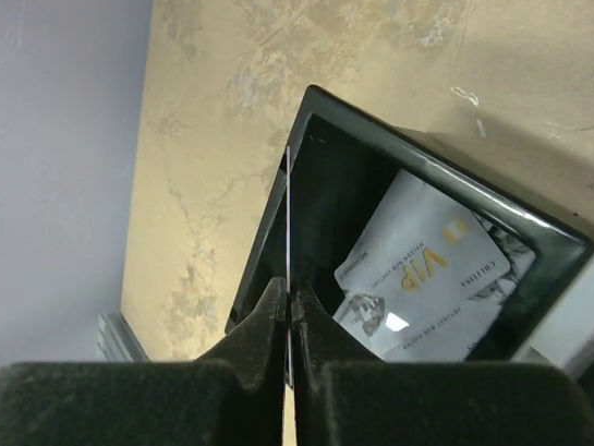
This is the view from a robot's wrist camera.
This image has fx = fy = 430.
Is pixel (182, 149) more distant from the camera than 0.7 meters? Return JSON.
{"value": false}
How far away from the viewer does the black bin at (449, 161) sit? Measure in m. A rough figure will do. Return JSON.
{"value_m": 0.13}
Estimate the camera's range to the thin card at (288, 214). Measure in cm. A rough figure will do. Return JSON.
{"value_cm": 20}
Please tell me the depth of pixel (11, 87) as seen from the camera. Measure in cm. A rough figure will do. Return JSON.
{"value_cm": 47}
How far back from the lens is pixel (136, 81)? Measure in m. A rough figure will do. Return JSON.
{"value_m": 0.54}
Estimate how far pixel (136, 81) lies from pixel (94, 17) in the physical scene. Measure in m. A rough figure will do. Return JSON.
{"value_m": 0.08}
